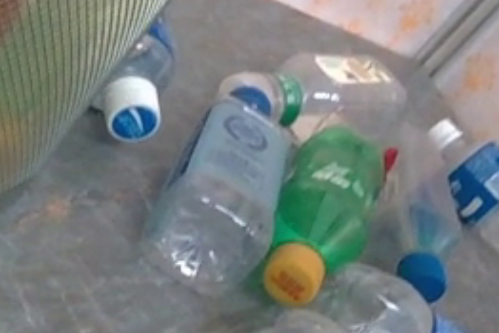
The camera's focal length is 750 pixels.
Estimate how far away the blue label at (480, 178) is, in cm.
61.1
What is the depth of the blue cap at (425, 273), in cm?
46.7
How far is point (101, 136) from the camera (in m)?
0.439
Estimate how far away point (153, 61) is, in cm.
42.8
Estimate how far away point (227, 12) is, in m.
0.679
